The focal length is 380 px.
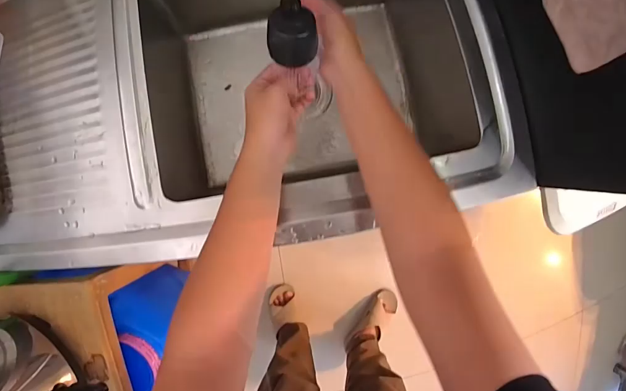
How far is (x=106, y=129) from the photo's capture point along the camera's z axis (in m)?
0.420

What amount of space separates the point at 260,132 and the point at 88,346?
1.305 feet

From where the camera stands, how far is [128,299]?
59.9 cm

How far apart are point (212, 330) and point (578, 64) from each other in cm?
42.6

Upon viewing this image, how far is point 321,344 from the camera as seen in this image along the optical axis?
118.1 centimetres

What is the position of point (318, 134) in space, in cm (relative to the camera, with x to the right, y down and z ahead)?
(1.1, -11.0, 68.8)

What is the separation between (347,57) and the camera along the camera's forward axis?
1.209ft

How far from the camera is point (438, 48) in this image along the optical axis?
19.55 inches

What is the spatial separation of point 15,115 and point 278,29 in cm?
41.2

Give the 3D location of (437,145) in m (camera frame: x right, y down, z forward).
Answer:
(0.202, -0.075, 0.587)

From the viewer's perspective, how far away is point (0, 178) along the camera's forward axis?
16.70 inches

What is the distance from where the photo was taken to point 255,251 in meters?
0.338

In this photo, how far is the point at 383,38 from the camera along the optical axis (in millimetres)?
668

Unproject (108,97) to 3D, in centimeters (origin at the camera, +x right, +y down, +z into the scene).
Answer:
(-25.4, -12.2, 41.7)

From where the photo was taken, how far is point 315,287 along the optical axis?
4.417 feet
